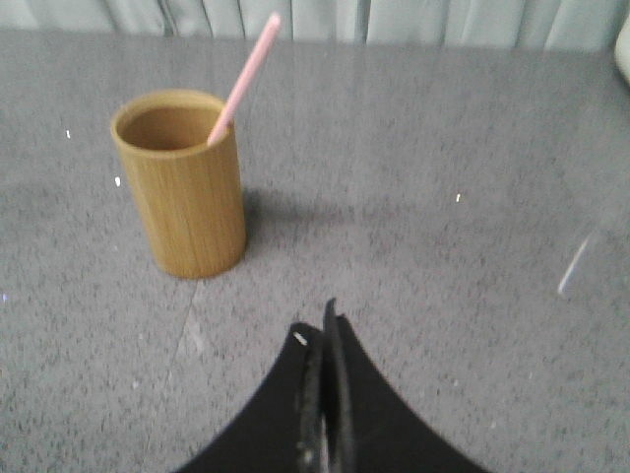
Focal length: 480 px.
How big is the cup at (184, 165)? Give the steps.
Physical span ≈ 14.6 cm
Opposite edges: (159, 91), (220, 271)
Span in the image = √((220 − 159)² + (271 − 91)²) = 190 px
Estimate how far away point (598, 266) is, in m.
0.410
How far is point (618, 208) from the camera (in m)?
0.460
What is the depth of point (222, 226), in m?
0.370
